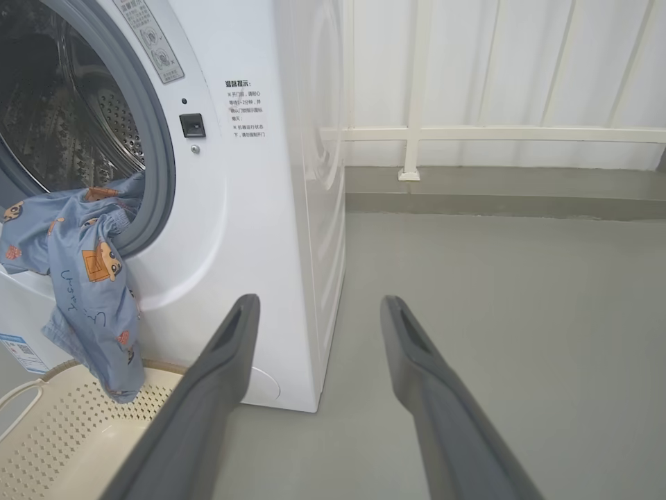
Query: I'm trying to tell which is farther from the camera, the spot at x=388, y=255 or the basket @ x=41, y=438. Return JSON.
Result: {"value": "spot at x=388, y=255"}
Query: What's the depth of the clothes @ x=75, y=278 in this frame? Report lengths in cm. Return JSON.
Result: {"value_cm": 38.9}
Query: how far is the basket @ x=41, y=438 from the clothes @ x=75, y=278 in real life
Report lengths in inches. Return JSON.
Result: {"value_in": 10.7}
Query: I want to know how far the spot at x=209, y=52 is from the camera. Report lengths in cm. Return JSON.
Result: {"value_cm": 27.1}
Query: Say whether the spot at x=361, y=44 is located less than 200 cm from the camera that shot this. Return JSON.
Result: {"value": true}
